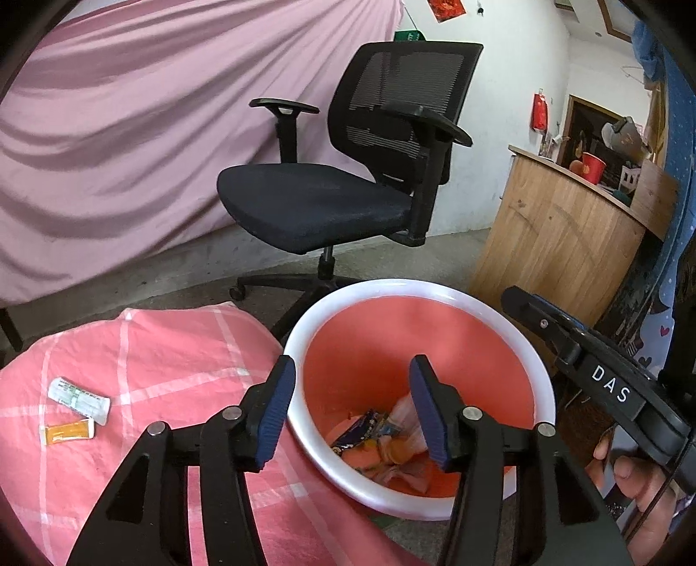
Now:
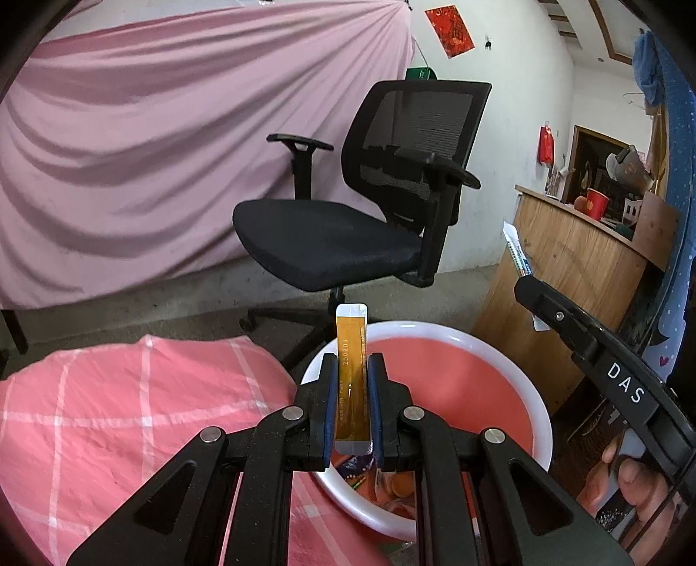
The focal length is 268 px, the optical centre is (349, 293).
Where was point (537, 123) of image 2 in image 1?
[531, 90]
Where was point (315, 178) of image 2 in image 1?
[300, 142]
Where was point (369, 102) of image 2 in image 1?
[355, 63]
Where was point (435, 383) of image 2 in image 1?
[430, 345]
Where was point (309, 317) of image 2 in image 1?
[299, 282]
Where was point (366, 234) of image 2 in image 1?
[354, 193]
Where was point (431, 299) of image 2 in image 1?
[423, 261]
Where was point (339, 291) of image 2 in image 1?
[328, 253]
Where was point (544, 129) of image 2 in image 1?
[538, 96]
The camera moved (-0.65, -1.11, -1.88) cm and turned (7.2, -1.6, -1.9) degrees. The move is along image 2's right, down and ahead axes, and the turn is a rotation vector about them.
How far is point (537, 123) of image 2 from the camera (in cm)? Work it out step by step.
In image 1: (531, 90)
Lens distortion: too large to triangulate
Depth ≈ 162.2 cm
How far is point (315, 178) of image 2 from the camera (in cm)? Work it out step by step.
In image 1: (300, 142)
Lens distortion: too large to triangulate
Depth ≈ 90.9 cm
